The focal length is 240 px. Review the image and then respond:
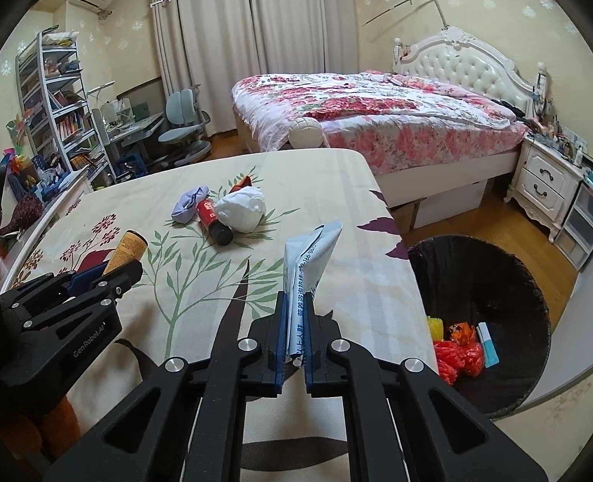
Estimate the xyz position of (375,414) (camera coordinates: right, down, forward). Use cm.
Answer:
(2.1, 4.5, 4.7)

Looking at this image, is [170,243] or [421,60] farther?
[421,60]

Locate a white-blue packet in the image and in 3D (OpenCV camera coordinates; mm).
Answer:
[312,255], at (9, 8, 131)

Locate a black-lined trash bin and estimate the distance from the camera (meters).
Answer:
(485, 270), 0.295 meters

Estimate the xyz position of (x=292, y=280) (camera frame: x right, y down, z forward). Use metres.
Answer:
(-0.002, 0.020, 0.121)

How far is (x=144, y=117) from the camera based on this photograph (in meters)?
2.10

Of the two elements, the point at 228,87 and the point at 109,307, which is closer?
the point at 109,307

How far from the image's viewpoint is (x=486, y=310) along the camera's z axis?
0.30 m

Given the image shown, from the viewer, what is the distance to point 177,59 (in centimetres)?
179.3

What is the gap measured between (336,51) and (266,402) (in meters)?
3.38

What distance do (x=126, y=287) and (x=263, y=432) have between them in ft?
0.43

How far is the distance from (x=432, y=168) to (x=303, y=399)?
98.0cm

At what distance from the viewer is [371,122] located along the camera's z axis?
2.083 feet

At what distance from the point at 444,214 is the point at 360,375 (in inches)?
53.41

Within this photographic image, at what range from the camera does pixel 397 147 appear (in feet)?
2.33

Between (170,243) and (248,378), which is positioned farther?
(170,243)

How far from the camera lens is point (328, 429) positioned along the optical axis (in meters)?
0.11

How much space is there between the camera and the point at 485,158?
90.8cm

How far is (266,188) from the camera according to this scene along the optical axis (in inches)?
12.26
